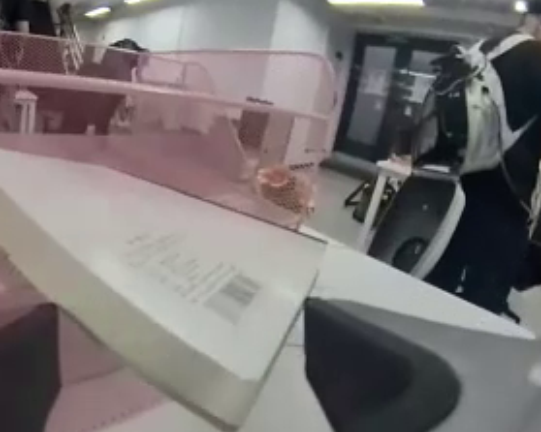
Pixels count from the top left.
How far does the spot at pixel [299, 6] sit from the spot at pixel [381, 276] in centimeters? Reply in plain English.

Around 403 cm.

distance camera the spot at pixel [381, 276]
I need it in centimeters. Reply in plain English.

Close to 54 cm.

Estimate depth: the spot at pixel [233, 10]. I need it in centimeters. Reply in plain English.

339 cm or so.

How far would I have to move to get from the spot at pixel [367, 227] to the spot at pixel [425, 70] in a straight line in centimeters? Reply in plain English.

381 cm

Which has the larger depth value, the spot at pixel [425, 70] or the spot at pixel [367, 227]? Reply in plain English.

The spot at pixel [425, 70], it's more distant.

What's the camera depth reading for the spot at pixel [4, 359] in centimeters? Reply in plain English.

Around 5 cm.

